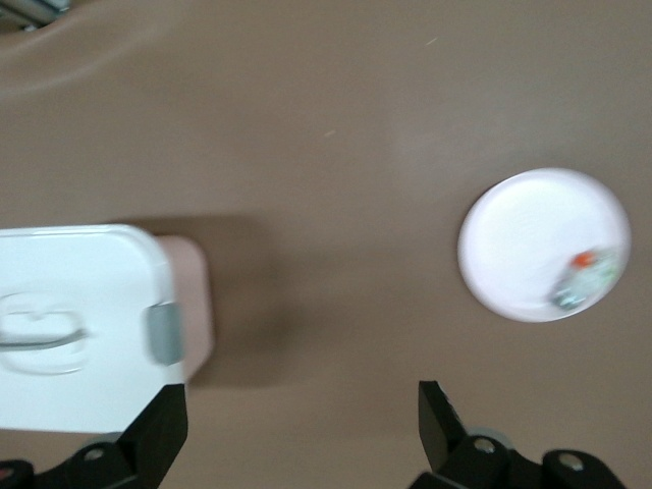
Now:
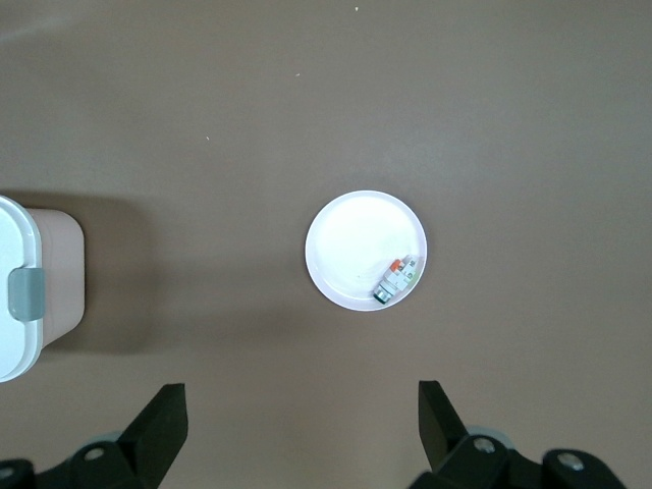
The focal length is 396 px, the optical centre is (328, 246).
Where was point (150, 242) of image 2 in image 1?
[275, 261]
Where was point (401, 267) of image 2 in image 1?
[588, 262]
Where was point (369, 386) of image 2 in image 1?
[552, 413]
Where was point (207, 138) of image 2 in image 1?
[329, 133]
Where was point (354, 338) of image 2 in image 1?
[528, 355]
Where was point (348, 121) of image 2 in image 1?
[501, 88]
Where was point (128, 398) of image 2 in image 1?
[266, 435]
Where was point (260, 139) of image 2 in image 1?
[392, 126]
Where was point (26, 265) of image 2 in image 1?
[163, 301]
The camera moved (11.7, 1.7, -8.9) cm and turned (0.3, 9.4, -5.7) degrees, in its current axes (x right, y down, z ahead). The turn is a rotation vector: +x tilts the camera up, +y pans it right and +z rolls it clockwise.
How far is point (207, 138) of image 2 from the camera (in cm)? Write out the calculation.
Same point in image 1: (329, 133)
Lens distortion: small
Without the rotation = (329, 133) rotated by (-0.3, -9.4, 5.7) degrees = (275, 131)
Disparity in x = 275 - 207 = 68 px
Pixels from centre = 275 - 328 = -53 px
Depth = (focal length * move right - pixels from centre * move ahead) / disparity = (396 * 11.7 - (-53) * (-8.9)) / 68 = (4633.2 - 471.7) / 68 = 4161.5 / 68 = 61.2 cm
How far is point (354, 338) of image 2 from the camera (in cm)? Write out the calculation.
Same point in image 1: (528, 355)
Lens distortion: small
Without the rotation = (528, 355) rotated by (-0.3, -9.4, 5.7) degrees = (442, 365)
Disparity in x = 442 - 354 = 88 px
Pixels from centre = 442 - 328 = 114 px
Depth = (focal length * move right - pixels from centre * move ahead) / disparity = (396 * 11.7 - 114 * (-8.9)) / 88 = (4633.2 - (-1014.6)) / 88 = 5647.8 / 88 = 64.2 cm
